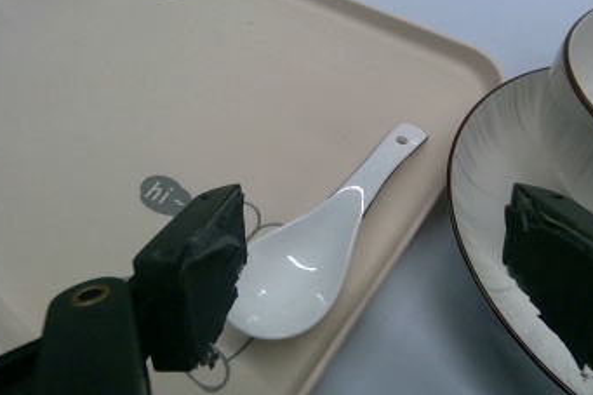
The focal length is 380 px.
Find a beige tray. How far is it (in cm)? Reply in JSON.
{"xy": [237, 80], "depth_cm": 23.6}
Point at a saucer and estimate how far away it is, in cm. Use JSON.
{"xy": [496, 155], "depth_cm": 18.9}
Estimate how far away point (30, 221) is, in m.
0.184
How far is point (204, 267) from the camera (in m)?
0.074
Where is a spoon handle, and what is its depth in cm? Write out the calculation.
Position in the image: (407, 138)
Edges: (372, 153), (393, 171)
Apparent size = sqrt((393 - 372)^2 + (171 - 153)^2) = 28 px
Real size: about 1.4 cm
Distance from the camera = focal length * real size / apparent size = 380 * 1.4 / 28 = 19.0 cm
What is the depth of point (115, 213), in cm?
18.6
